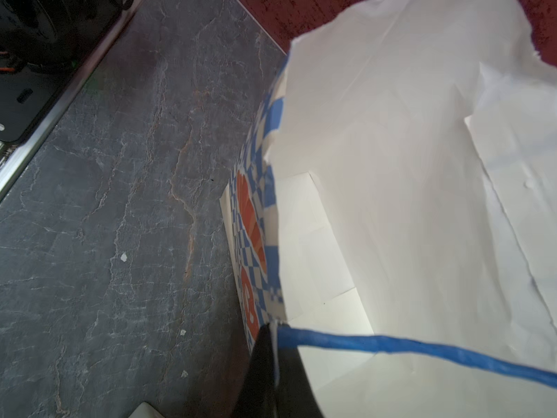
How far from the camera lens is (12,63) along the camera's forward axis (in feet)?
0.670

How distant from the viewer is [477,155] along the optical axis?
0.138 metres

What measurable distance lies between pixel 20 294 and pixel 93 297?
0.183 feet

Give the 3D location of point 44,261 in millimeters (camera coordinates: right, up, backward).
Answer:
(-230, -48, -224)

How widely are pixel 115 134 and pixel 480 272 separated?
359 mm

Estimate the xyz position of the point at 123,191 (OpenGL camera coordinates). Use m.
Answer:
(-0.181, 0.020, -0.268)

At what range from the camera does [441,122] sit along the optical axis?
14.5 cm

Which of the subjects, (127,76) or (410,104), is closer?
(410,104)

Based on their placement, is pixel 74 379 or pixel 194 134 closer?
pixel 74 379

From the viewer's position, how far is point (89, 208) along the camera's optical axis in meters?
0.248

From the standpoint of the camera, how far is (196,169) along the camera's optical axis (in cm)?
32.2

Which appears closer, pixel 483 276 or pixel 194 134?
pixel 483 276

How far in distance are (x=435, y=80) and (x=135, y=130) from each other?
0.991 ft

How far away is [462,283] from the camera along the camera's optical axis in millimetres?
166

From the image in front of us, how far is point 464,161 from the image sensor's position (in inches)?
5.70

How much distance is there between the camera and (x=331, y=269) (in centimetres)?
27.4

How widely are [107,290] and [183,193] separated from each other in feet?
0.434
